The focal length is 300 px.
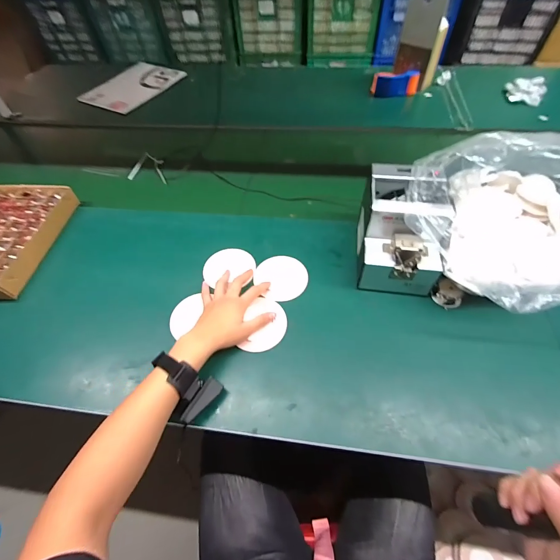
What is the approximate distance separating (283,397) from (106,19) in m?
2.631

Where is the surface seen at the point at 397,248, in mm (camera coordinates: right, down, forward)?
(188, -51, 485)

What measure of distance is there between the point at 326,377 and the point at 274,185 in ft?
1.583

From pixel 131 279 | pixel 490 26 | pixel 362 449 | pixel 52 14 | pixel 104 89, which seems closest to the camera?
pixel 362 449

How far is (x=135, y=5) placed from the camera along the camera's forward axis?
1882 millimetres

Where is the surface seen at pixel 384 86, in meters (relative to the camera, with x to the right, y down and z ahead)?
(0.334, -0.623, 0.970)

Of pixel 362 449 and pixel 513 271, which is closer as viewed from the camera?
pixel 362 449

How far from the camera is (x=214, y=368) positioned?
19.13 inches

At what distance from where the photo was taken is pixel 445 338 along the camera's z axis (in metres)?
0.495

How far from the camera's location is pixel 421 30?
2.886ft

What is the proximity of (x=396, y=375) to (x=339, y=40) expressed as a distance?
90.41 inches

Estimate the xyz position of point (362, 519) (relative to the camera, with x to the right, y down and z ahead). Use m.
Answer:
(0.141, 0.410, 0.517)

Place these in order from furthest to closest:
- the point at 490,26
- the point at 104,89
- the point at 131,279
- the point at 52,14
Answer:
the point at 52,14, the point at 490,26, the point at 104,89, the point at 131,279

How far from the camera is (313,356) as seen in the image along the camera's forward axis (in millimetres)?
495

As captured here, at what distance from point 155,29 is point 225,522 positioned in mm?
2620

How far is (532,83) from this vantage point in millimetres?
909

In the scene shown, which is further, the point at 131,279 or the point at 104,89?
the point at 104,89

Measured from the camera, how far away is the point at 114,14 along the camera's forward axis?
1915mm

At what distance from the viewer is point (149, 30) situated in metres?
2.009

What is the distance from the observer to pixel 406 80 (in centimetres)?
94.3

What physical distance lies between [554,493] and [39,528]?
1.506ft

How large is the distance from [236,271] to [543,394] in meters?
0.521

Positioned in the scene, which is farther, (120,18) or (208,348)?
(120,18)
